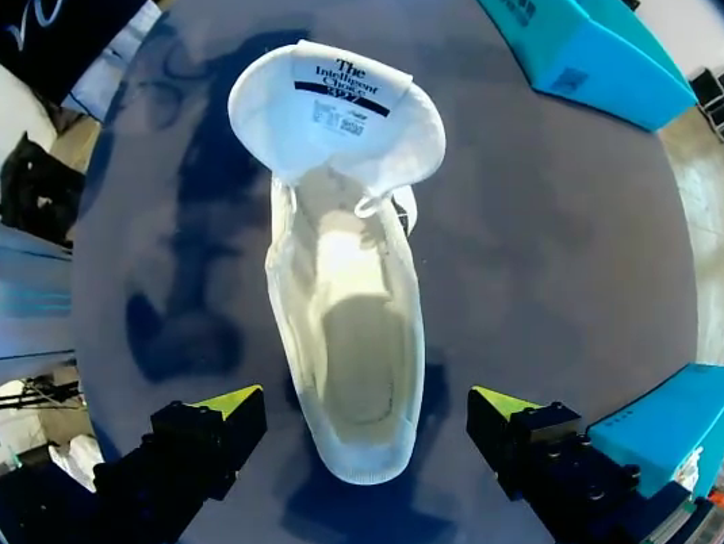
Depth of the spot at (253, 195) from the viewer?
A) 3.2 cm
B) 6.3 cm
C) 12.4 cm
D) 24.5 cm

D

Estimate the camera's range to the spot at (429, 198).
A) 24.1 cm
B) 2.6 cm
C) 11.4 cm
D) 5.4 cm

A

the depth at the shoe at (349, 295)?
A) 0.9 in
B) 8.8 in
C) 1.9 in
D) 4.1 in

B

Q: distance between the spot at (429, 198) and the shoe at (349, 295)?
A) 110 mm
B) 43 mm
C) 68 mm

A

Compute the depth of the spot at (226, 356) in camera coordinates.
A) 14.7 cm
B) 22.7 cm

B

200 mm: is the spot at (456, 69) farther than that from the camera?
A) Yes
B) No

A

